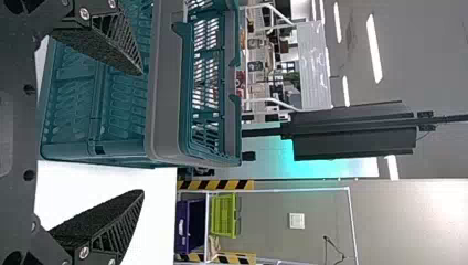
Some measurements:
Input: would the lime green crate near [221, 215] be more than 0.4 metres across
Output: No
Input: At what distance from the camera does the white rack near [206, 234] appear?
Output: 1.84 metres
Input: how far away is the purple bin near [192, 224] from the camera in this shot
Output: 1.95 metres
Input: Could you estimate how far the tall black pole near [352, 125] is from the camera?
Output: 1.41 metres
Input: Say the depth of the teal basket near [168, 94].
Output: 0.31 metres
